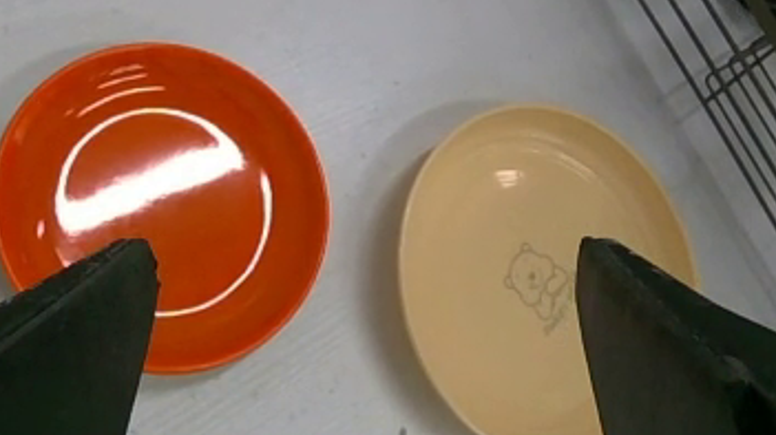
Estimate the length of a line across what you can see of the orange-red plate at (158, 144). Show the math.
True size ≈ 15.1 cm
Edges: (20, 106), (307, 292)
Apparent size = √((307 − 20)² + (292 − 106)²) = 342 px
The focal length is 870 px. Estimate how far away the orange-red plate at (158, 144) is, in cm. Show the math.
Depth = focal length × true size / apparent size = 870 × 15.1 / 342 = 38.4 cm
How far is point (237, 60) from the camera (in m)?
0.444
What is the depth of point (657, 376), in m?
0.104
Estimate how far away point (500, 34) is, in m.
0.529
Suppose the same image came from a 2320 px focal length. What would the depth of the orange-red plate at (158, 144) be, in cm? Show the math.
Depth = focal length × true size / apparent size = 2320 × 15.1 / 342 = 102.4 cm
